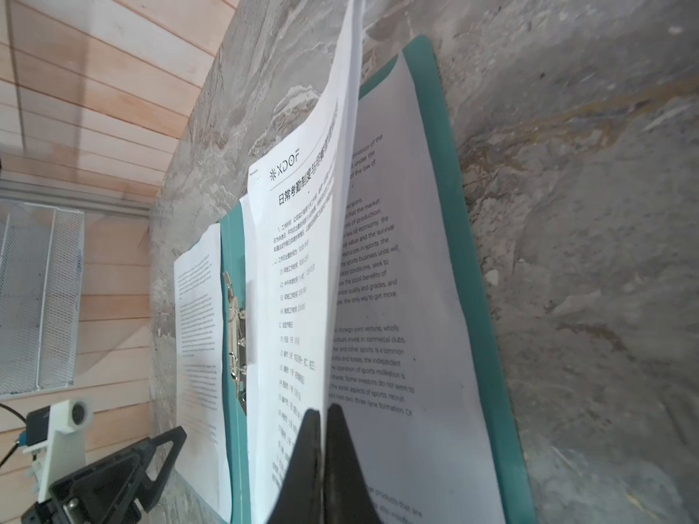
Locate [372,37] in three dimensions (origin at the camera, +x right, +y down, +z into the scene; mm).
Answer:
(13, -129, 180)

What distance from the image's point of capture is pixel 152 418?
55.5cm

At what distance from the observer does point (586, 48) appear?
112 mm

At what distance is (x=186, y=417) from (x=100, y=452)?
1.236ft

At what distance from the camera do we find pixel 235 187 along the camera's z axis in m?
0.319

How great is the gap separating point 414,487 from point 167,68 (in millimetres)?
572

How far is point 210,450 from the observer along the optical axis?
329 millimetres

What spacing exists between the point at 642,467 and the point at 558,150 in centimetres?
9.7

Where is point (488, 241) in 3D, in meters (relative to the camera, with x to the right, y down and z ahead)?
(0.057, -0.008, 0.131)

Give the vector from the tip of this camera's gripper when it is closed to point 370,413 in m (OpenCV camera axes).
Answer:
(0.023, 0.030, 0.072)

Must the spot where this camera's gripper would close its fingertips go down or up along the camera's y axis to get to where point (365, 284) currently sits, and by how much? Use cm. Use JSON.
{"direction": "up", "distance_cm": 3.7}

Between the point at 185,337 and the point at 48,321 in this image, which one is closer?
the point at 185,337

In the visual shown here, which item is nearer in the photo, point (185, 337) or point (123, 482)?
point (123, 482)

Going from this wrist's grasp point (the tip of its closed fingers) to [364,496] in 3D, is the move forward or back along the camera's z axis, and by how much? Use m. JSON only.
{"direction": "back", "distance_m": 0.031}

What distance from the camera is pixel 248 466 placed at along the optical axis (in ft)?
0.858

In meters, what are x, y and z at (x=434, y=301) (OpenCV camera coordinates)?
(0.039, 0.017, 0.143)

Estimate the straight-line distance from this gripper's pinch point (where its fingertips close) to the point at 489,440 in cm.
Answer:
7.6

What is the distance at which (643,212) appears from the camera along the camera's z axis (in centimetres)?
10.1

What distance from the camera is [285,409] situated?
0.173 m

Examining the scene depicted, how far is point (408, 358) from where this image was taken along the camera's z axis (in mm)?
150

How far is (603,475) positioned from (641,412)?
23 millimetres

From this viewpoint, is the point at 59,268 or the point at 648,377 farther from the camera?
the point at 59,268

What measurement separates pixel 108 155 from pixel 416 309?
2.322ft

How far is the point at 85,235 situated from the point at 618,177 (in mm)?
899

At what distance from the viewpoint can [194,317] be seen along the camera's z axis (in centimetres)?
39.1

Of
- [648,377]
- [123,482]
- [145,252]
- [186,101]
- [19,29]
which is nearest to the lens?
[648,377]

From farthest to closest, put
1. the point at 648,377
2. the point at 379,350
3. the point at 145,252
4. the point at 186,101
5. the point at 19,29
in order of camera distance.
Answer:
the point at 145,252, the point at 186,101, the point at 19,29, the point at 379,350, the point at 648,377
